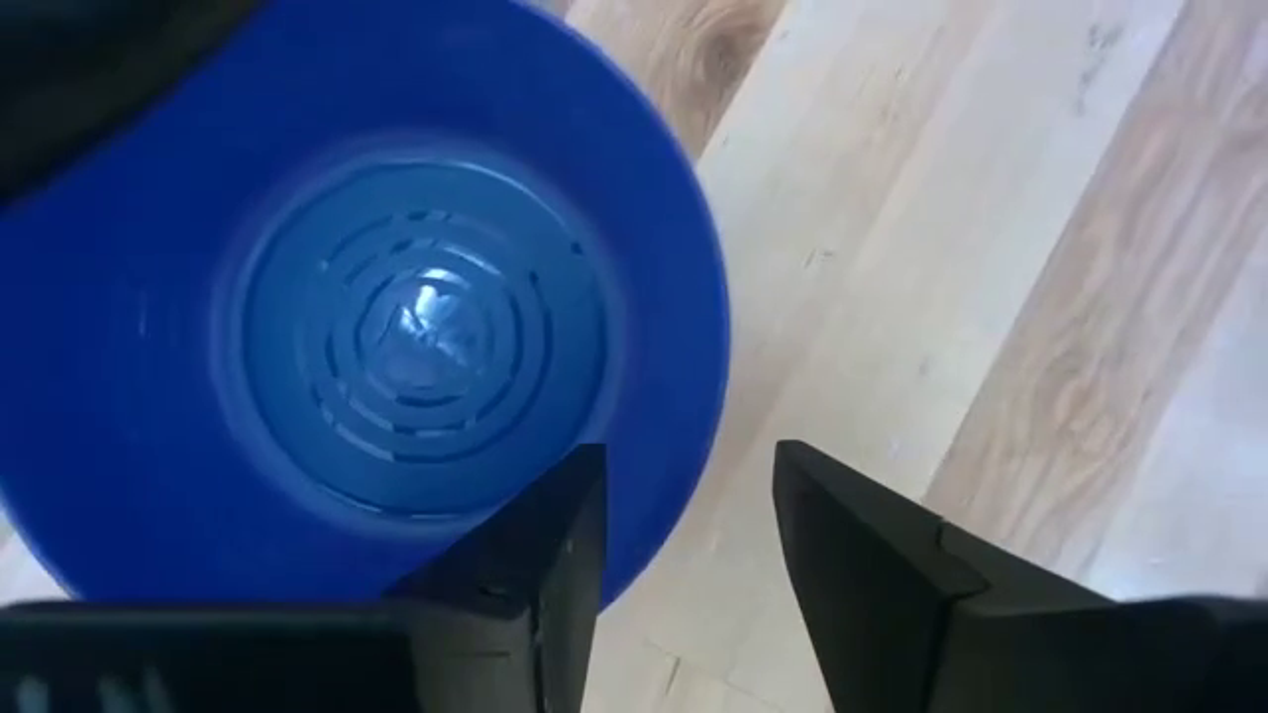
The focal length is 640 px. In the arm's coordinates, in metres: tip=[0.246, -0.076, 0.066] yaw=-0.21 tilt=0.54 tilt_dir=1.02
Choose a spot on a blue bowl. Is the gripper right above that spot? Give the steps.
Blue bowl: pixel (363, 286)
Where the gripper would land: (687, 473)
Offset right in the image ≈ -0.066 m
Offset up in the image ≈ 0.042 m
Image right, in the arm's axes = (cos(yaw), sin(yaw)) = (cos(-0.21), sin(-0.21)) = (0.978, -0.208)
Image up, in the arm's axes = (-sin(yaw), cos(yaw)) = (0.208, 0.978)
Move = offset right * image right + offset up * image up = -0.066 * (0.978, -0.208) + 0.042 * (0.208, 0.978) = (-0.056, 0.055) m
Goal = tip + move = (0.246, -0.076) + (-0.056, 0.055) = (0.190, -0.021) m
Length of the move = sqrt((-0.056)^2 + 0.055^2) = 0.078 m
Lined up (within 0.02 m)? 0.078 >= 0.02, so no
